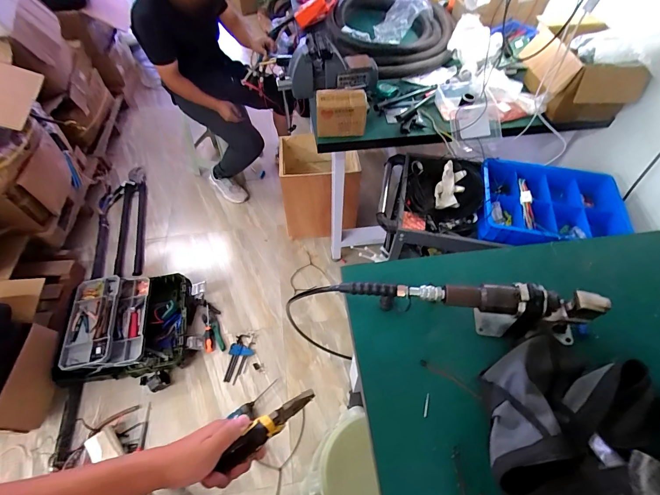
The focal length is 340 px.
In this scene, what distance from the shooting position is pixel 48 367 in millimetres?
1347

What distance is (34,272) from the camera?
1.540 m

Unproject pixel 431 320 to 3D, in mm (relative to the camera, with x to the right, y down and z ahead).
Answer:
(211, 154, 715)

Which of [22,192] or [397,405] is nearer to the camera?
[397,405]

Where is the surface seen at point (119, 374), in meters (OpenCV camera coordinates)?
(-0.849, 0.512, 1.378)

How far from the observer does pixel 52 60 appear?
5.438 feet

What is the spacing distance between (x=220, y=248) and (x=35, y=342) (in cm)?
83.7

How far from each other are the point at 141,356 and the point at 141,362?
22 millimetres

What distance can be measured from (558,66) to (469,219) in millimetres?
510

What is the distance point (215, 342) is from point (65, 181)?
3.477ft

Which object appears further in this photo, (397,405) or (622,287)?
(622,287)

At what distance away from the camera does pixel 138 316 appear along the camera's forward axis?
4.743 ft

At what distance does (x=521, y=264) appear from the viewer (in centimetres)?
78.3

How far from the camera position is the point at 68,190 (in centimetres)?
165.0

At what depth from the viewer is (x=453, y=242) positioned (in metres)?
1.016

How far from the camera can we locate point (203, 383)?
1447 millimetres

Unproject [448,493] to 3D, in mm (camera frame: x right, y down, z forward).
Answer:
(190, 392, 544)

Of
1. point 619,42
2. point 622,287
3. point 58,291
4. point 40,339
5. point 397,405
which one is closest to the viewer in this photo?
point 397,405

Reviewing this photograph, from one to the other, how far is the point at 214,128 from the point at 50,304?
1.066m

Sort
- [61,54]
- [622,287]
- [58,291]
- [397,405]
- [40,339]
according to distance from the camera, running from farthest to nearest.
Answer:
[61,54] > [58,291] > [40,339] > [622,287] > [397,405]

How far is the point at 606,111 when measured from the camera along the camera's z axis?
1061 millimetres

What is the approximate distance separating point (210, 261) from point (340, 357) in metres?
0.864

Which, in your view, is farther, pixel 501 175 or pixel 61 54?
pixel 61 54
